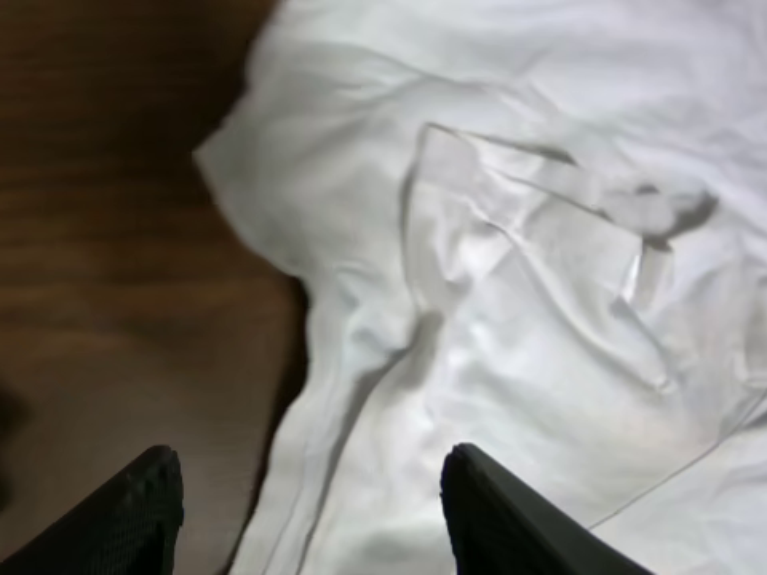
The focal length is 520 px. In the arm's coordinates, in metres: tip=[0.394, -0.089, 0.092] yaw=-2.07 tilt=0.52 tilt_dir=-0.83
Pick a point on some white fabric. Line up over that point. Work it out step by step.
White fabric: pixel (663, 87)
Going straight down, the gripper lands at: (261, 387)
Gap right in the picture ~ 0.176 m
Gap up in the picture ~ 0.130 m
Picture right, in the arm's axes = (cos(yaw), sin(yaw)) = (cos(-2.07), sin(-2.07)) = (-0.479, -0.878)
Picture up, in the arm's axes = (-sin(yaw), cos(yaw)) = (0.878, -0.479)
Move = gap right * picture right + gap up * picture up = 0.176 * (-0.479, -0.878) + 0.130 * (0.878, -0.479) = (0.030, -0.217) m
Target = tip + move = (0.394, -0.089) + (0.030, -0.217) = (0.424, -0.306) m
Distance to move = sqrt(0.030**2 + (-0.217)**2) = 0.219 m
Lined up before moving (within 0.02 m)? 0.219 >= 0.02, so no
